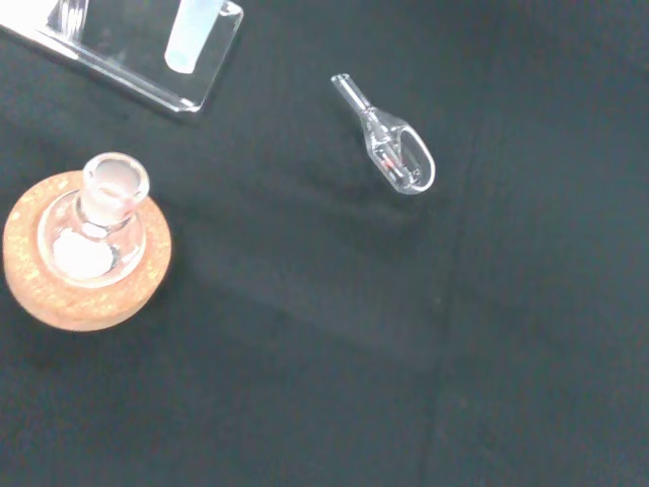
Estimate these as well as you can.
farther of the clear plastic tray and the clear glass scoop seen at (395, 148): The clear glass scoop.
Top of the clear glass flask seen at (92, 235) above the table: 9.0 centimeters.
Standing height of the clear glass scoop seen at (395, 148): 2.0 centimeters.
